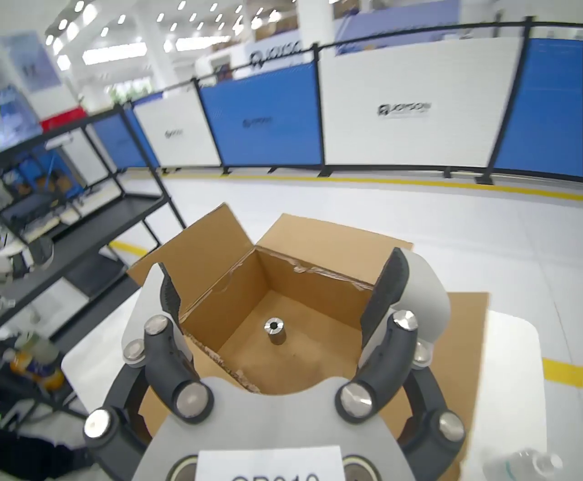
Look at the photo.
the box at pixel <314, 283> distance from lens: 0.453 m
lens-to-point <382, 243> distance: 0.421 m
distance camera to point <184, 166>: 3.267 m
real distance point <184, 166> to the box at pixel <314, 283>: 3.422 m
